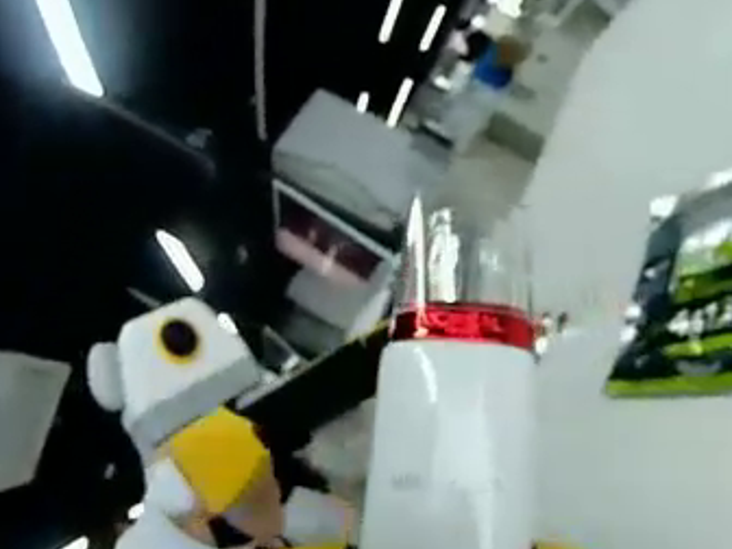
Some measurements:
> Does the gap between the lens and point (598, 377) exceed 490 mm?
No
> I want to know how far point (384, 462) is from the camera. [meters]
0.092 m
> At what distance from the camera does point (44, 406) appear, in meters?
2.435 m
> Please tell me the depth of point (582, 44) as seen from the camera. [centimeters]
214.6 cm
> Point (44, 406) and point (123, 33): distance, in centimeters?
233.0 cm
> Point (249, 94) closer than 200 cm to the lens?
No
